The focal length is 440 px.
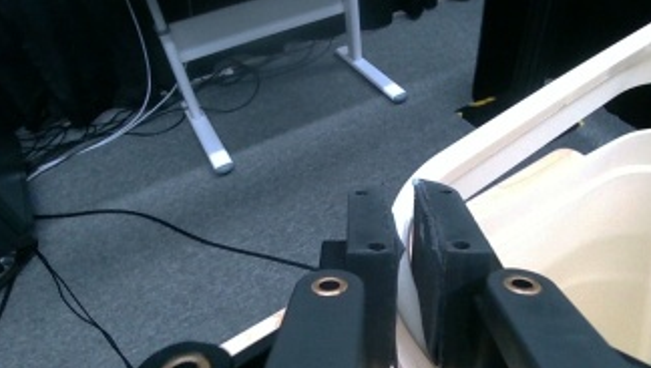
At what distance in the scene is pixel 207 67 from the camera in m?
2.04

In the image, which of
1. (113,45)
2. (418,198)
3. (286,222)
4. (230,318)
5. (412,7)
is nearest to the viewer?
(418,198)

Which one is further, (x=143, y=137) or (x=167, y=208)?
(x=143, y=137)

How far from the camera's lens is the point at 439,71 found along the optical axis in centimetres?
190.1

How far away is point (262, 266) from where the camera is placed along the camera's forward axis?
1.27 metres

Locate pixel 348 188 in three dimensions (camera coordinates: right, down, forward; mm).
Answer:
(79, 14, 1459)

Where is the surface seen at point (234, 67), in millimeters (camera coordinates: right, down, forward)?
(-420, -539, 2068)

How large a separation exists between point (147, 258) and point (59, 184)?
556 mm

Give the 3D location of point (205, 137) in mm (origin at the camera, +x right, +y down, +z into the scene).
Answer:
(-445, -172, 1675)

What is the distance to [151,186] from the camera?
1.57 m

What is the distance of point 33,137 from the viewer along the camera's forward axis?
180.8 cm

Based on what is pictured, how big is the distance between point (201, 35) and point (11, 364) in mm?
1183

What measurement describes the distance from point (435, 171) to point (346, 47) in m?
2.05

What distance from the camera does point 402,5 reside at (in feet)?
7.46

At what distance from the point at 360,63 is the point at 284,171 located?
0.70 meters

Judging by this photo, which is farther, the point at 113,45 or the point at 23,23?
the point at 113,45

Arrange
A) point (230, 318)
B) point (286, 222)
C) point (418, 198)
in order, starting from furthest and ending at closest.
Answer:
point (286, 222) → point (230, 318) → point (418, 198)

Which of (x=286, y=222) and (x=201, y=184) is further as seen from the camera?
(x=201, y=184)

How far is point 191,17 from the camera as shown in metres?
1.64

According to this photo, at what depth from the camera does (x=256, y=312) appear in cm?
117.4

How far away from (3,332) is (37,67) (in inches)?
38.18

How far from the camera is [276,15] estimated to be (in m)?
1.75

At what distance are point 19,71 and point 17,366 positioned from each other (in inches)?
42.55
